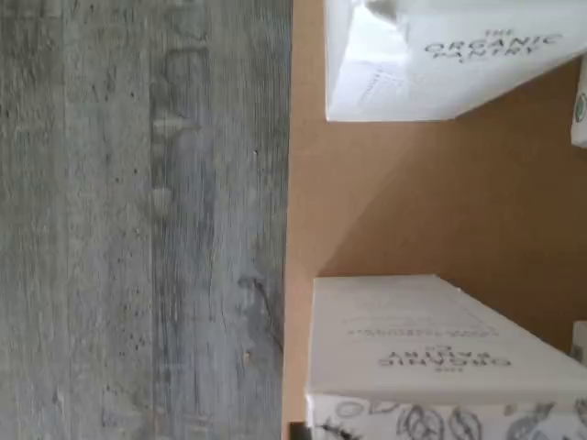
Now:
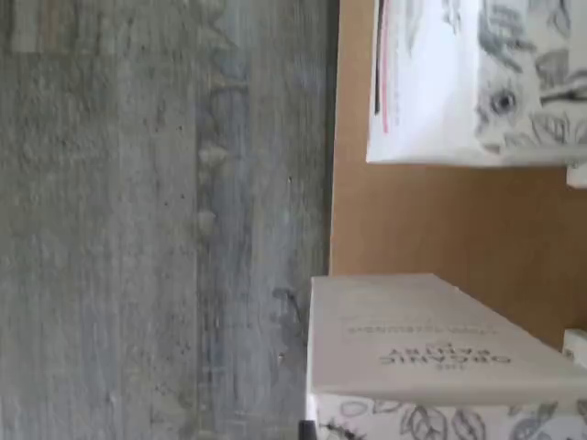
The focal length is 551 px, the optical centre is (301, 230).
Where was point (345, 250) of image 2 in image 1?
[304, 224]
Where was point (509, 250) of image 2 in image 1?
[500, 224]
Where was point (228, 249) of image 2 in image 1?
[187, 231]
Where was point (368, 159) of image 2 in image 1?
[328, 116]
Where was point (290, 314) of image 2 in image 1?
[257, 306]
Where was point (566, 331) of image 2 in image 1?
[575, 323]
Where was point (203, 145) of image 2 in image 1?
[157, 113]
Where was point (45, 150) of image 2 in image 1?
out of view
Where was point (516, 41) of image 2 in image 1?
out of view
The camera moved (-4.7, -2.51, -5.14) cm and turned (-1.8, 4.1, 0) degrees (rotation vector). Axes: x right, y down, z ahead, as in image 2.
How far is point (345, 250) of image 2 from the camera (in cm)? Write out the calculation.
Same point in image 1: (304, 224)
Lens distortion: small
Without the rotation = (304, 224) rotated by (1.8, -4.1, 0) degrees = (265, 207)
Parallax in x = 265 - 345 = -80 px
Pixels from centre = 265 - 301 = -36 px
Depth = (focal length * move right - pixels from centre * move ahead) / parallax = (551 * (-4.7) - (-36) * (-5.14)) / (-80) = (-2589.7 - 185.04) / (-80) = -2774.74 / (-80) = 34.7 cm
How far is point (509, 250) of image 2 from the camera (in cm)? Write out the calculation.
Same point in image 1: (500, 224)
Lens distortion: small
Without the rotation = (500, 224) rotated by (1.8, -4.1, 0) degrees = (457, 207)
Parallax in x = 457 - 509 = -52 px
Pixels from centre = 457 - 301 = 156 px
Depth = (focal length * move right - pixels from centre * move ahead) / parallax = (551 * (-4.7) - 156 * (-5.14)) / (-52) = (-2589.7 - (-801.84)) / (-52) = -1787.86 / (-52) = 34.4 cm
